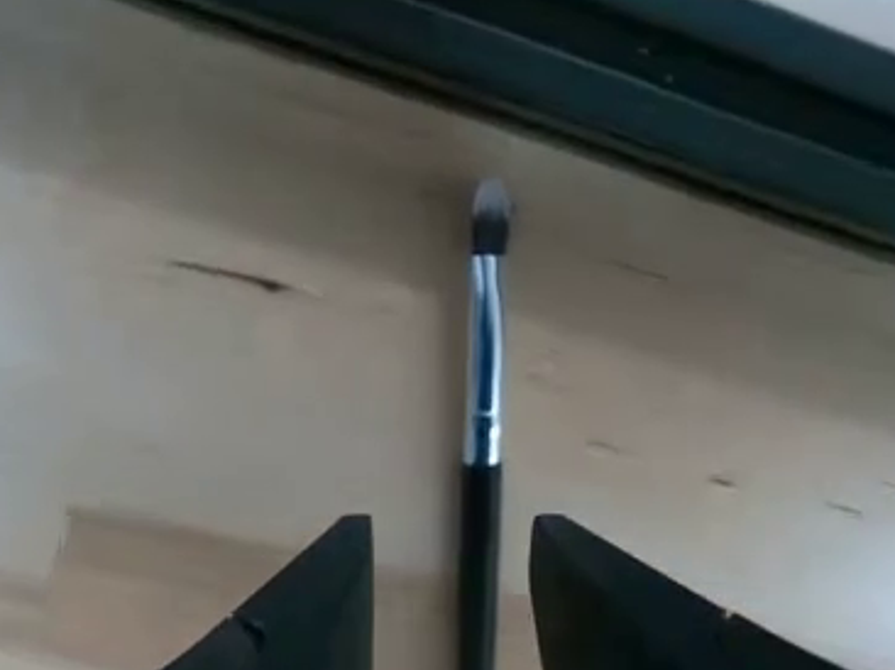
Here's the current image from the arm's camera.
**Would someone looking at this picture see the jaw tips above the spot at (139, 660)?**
Yes.

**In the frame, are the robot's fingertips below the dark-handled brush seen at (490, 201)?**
Yes.

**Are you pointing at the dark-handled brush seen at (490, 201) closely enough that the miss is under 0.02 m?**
No.

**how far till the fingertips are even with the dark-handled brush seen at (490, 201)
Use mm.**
14 mm.

